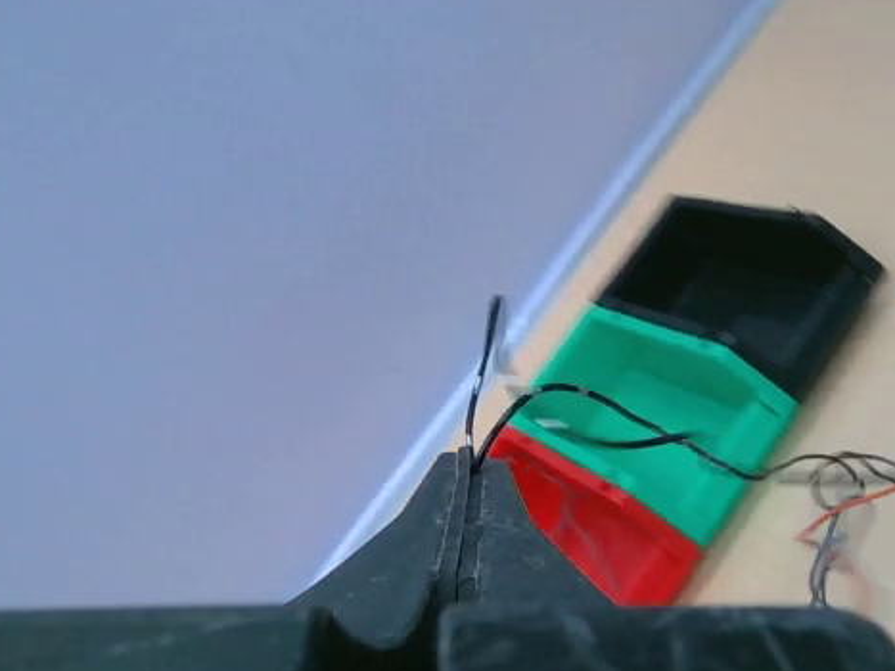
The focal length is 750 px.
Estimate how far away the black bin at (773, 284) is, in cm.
60.9
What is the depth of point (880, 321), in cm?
54.7
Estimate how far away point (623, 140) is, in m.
0.822
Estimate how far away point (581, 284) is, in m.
0.776
